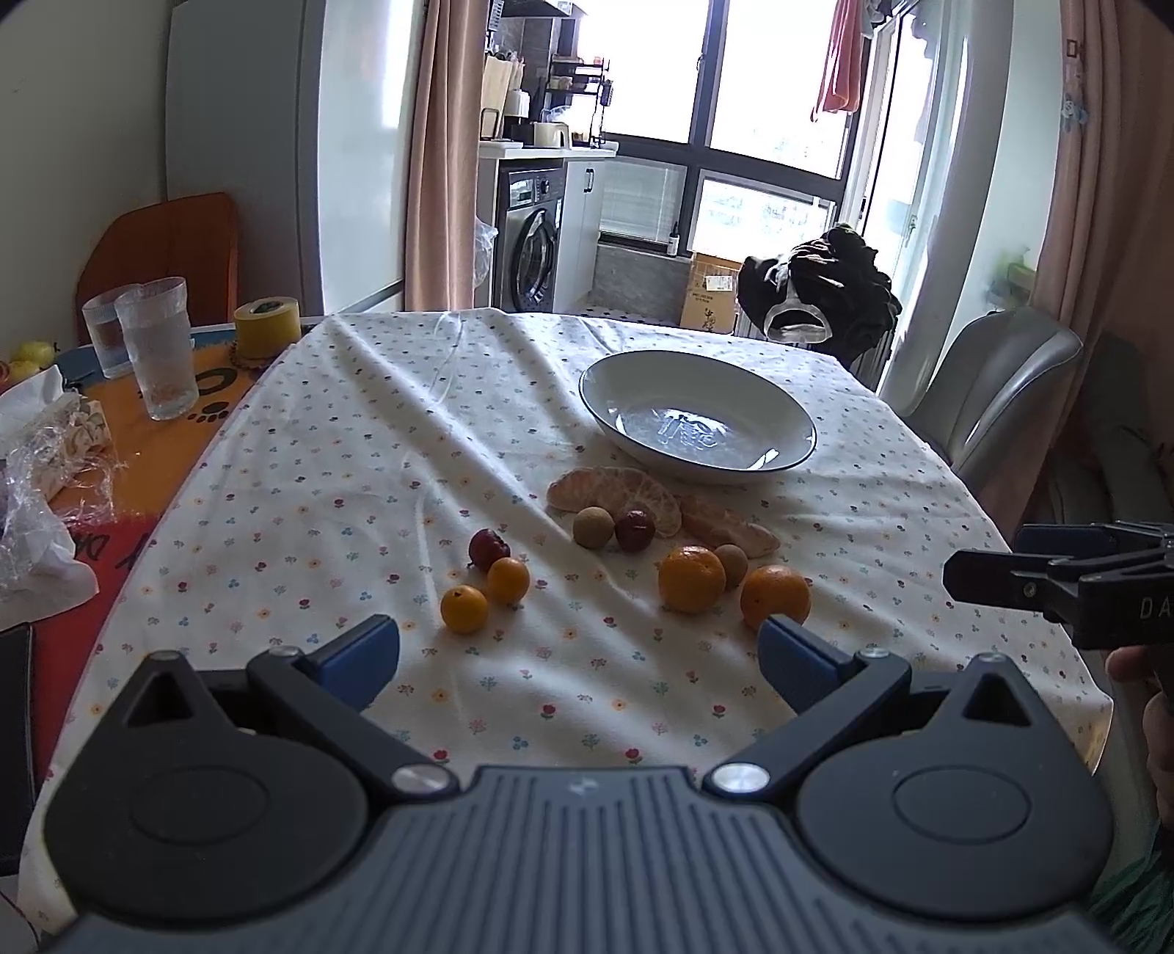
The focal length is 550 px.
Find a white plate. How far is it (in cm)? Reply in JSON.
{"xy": [698, 419], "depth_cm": 49.4}
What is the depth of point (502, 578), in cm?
29.8
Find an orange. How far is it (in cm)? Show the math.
Position in the image: (690, 581)
Endpoints: (658, 580), (725, 580)
Size in the image = 725 − 658 = 67 px
Actual size ≈ 3.9 cm
Distance from the camera = focal length × actual size ÷ size in the image = 550 × 3.9 ÷ 67 = 32.0 cm
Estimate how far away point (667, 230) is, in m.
2.77
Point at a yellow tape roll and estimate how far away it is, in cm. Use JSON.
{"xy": [266, 326], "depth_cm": 51.7}
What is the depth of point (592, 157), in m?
2.25
